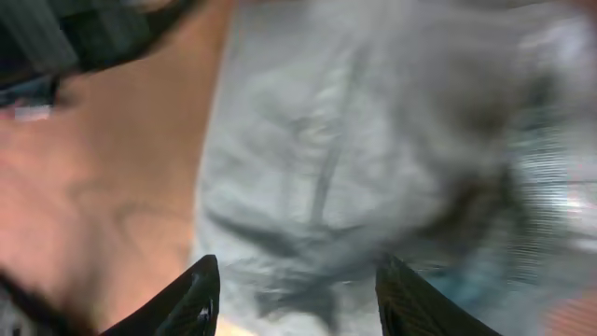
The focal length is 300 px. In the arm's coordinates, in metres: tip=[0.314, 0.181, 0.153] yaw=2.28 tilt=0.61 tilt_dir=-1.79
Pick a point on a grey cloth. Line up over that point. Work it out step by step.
Grey cloth: pixel (401, 144)
Where the gripper would land: (374, 219)
Offset right in the picture ~ 0.021 m
Offset up in the picture ~ 0.060 m
Picture right, in the arm's axes = (cos(yaw), sin(yaw)) = (cos(2.28), sin(2.28)) = (-0.651, 0.759)
Picture up, in the arm's axes = (-sin(yaw), cos(yaw)) = (-0.759, -0.651)
Move = offset right * picture right + offset up * picture up = 0.021 * (-0.651, 0.759) + 0.060 * (-0.759, -0.651) = (-0.059, -0.023) m
Goal = tip + move = (0.314, 0.181) + (-0.059, -0.023) = (0.255, 0.158) m
Length of the move = sqrt((-0.059)**2 + (-0.023)**2) = 0.063 m
Lined up to begin with (within 0.02 m)? 0.063 >= 0.02, so no
